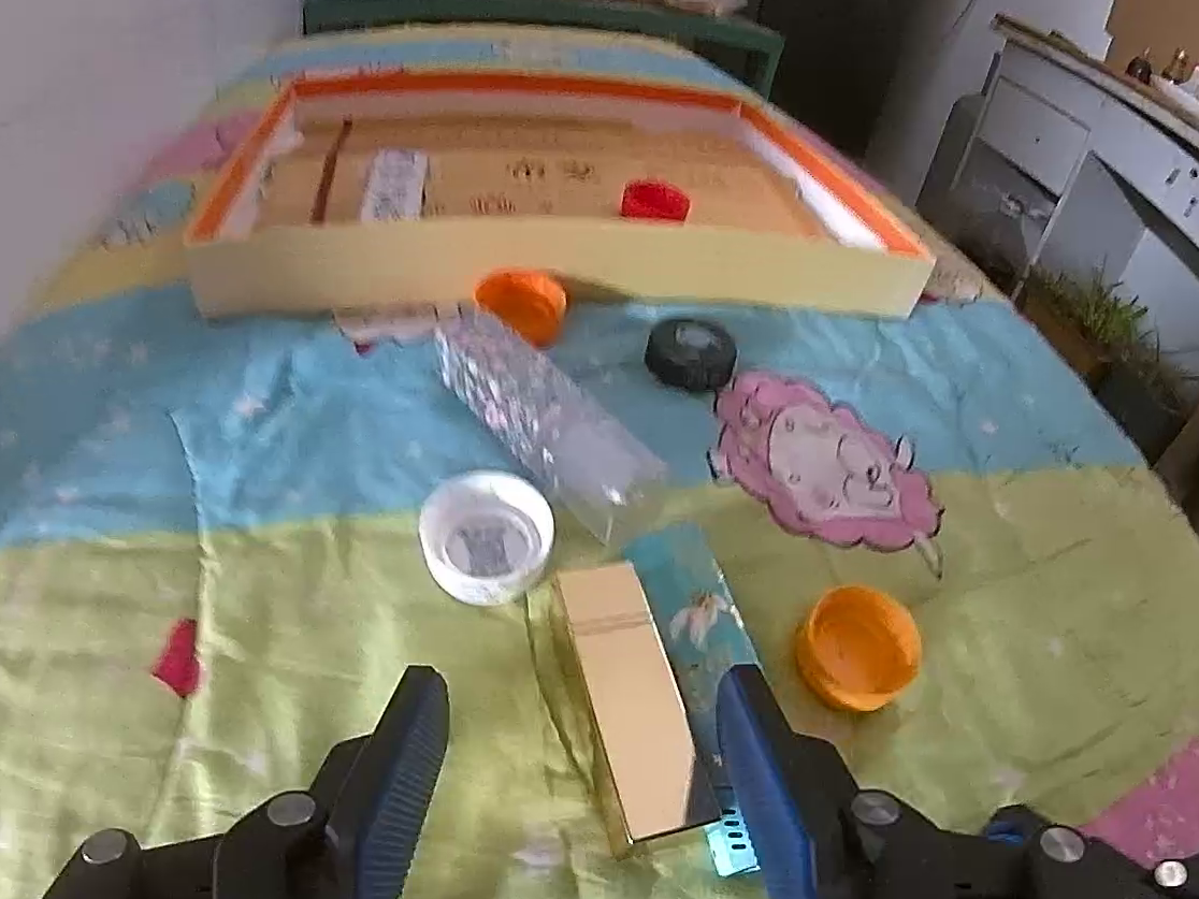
Q: Given a 0.05 metres finger opening, is the white cap at x=486, y=535 too wide?
A: no
Q: Seen from the wrist camera, is moving the larger orange cap at x=856, y=646 toward the shallow cardboard tray at x=550, y=243 a move to the right or to the left?
A: left
Q: Looking at the gripper camera image, is the gold box at x=624, y=705 narrower than 0.007 metres?
A: no
